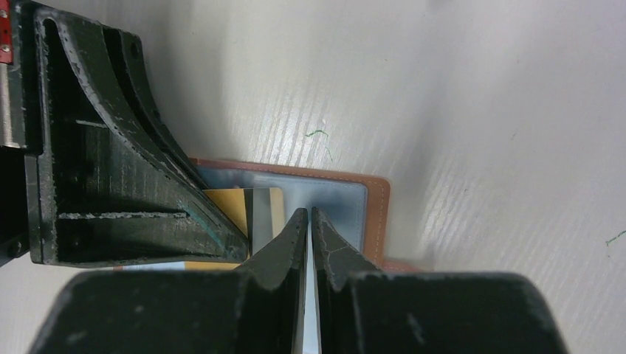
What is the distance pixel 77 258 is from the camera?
13.2 cm

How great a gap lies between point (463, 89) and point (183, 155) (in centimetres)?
13.7

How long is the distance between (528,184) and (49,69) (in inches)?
7.45

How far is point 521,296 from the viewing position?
33mm

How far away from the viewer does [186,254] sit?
0.144 metres

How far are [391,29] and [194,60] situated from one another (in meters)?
0.100

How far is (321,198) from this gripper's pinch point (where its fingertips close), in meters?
0.010

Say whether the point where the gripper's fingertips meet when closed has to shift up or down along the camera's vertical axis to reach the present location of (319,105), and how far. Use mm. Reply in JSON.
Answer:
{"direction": "up", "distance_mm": 51}

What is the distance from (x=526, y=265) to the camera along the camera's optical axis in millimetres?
140

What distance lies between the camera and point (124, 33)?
14.5 centimetres

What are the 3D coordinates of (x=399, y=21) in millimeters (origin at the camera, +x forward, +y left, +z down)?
(138, -38, -68)

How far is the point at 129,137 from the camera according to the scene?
0.119m

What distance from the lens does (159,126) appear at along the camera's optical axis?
15.7 centimetres

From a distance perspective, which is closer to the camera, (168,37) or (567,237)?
(567,237)

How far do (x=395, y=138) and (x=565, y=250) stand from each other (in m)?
0.086

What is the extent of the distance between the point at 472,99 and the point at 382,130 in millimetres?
40

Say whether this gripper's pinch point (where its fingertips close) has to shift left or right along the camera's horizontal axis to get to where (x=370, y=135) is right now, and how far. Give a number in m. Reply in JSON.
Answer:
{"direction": "right", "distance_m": 0.029}

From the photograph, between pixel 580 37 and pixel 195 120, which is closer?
pixel 580 37

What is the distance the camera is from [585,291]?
0.135 meters

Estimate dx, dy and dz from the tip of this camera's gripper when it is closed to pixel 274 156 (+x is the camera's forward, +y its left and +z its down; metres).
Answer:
(0.013, 0.017, -0.028)

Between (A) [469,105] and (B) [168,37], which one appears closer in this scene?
(A) [469,105]

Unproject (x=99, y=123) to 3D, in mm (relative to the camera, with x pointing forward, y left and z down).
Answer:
(123, 82, -21)

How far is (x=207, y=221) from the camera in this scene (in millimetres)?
141

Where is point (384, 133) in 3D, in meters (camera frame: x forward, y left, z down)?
(0.147, -0.034, -0.020)

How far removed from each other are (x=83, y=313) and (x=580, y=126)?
0.541ft
